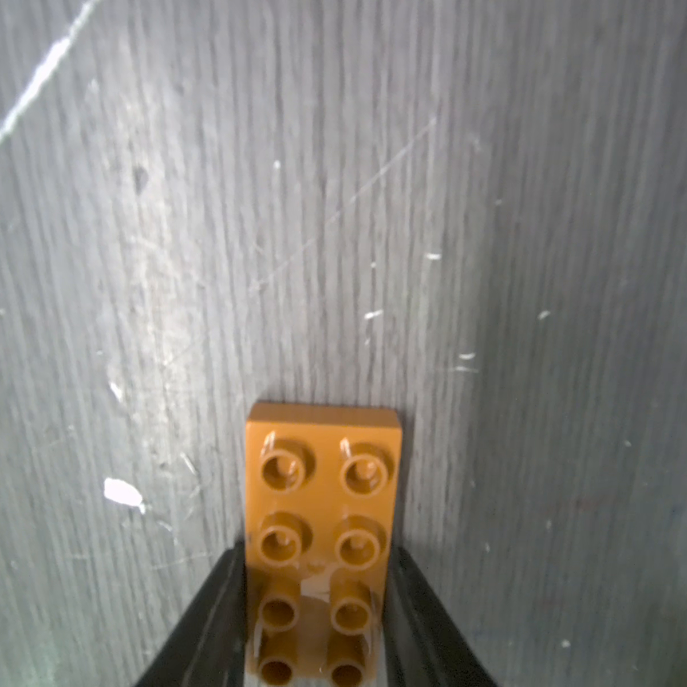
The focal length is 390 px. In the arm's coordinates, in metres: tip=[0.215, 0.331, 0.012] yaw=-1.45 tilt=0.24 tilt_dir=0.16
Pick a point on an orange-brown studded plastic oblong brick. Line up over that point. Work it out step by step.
Orange-brown studded plastic oblong brick: at (322, 476)
Where the gripper would land: (330, 564)
Offset right in the picture ≈ -0.001 m
Offset up in the picture ≈ 0.029 m
Picture right, in the arm's axes = (cos(yaw), sin(yaw)) = (cos(-1.45), sin(-1.45)) = (0.121, -0.993)
Picture up, in the arm's axes = (-sin(yaw), cos(yaw)) = (0.993, 0.121)
Move = offset right * picture right + offset up * picture up = -0.001 * (0.121, -0.993) + 0.029 * (0.993, 0.121) = (0.029, 0.005) m
Goal = tip + move = (0.215, 0.331) + (0.029, 0.005) = (0.244, 0.336) m
Length of the move = sqrt(0.029^2 + 0.005^2) = 0.029 m
Lined up before the move (within 0.02 m)? 0.029 >= 0.02, so no
